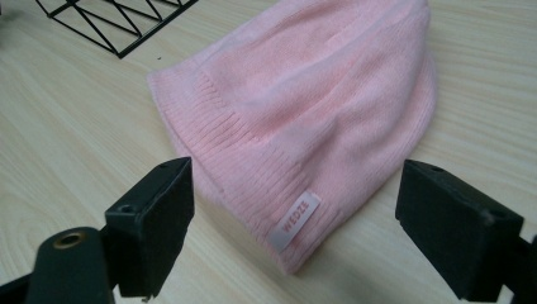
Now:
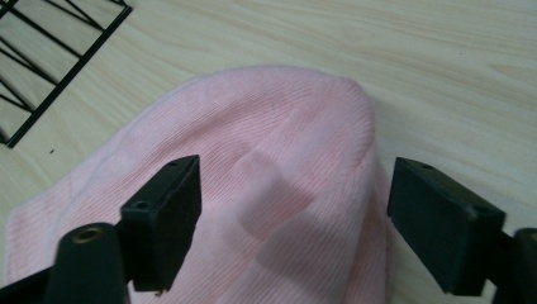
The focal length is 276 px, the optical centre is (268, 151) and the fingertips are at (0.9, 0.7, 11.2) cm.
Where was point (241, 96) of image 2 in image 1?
out of view
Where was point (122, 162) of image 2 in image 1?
[249, 35]
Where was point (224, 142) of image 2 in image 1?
[324, 25]
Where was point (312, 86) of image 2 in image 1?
out of view
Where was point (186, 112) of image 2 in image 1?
[302, 2]
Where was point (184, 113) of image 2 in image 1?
[302, 1]
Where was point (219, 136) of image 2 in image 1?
[321, 21]
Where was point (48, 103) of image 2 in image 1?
[153, 31]
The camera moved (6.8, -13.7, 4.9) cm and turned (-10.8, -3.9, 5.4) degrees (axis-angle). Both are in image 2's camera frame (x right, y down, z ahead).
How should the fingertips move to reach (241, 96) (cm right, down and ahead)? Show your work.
Same point in image 1: out of view, so can't triangulate
Depth ≈ 13.4 cm
Right of the camera = (x - centre x) · depth / focal length = (241 - 268) · 13.4 / 276 = -1.3 cm
Down from the camera = (y - centre y) · depth / focal length = (96 - 151) · 13.4 / 276 = -2.7 cm
Offset = (right, down, depth) - fingertips = (-1.3, -2.7, 13.4) - (0.9, 0.7, 11.2) = (-2.2, -3.4, 2.2) cm
Between the fingers? no
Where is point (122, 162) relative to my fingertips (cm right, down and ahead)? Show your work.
Same point in image 1: (249, 35)
Lens distortion: small
Corrected for the turn = (249, 35) rotated by (10.8, 3.9, -5.4) degrees = (252, -30)
Shift in y = -30 - 162 = -192 px
Pixels from centre = -30 - 151 = -181 px
Depth = (focal length · move down - pixels from centre · move ahead) / shift = (276 · (-13.7) - (-181) · 4.9) / (-192) = (-3781.2 - (-886.9)) / (-192) = -2894.3 / (-192) = 15.1 cm
Right of the camera = (x - centre x) · depth / focal length = (122 - 268) · 15.1 / 276 = -8.0 cm
Down from the camera = (y - centre y) · depth / focal length = (162 - 151) · 15.1 / 276 = 0.6 cm
Offset = (right, down, depth) - fingertips = (-8.0, 0.6, 15.1) - (0.9, 0.7, 11.2) = (-8.9, -0.1, 3.9) cm
Between the fingers? no
